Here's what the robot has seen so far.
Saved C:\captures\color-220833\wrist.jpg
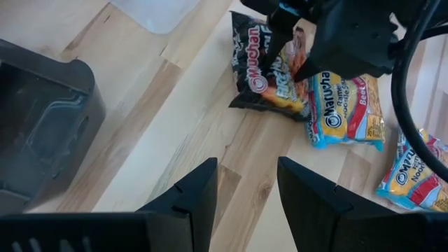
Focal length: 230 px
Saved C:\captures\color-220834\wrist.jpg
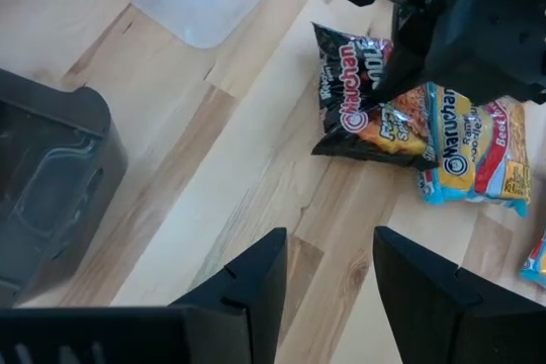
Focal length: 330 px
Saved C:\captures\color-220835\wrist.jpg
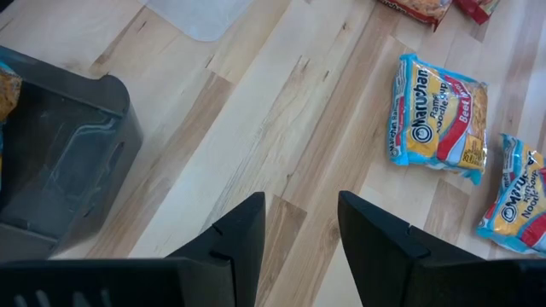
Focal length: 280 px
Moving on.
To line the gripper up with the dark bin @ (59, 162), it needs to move 8.2 inches to the left.
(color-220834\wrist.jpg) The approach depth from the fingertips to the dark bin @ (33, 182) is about 5.3 inches.
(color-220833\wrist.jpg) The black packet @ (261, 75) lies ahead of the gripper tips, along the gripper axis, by 7.5 inches.
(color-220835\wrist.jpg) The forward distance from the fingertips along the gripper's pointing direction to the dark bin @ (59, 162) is 5.3 inches.
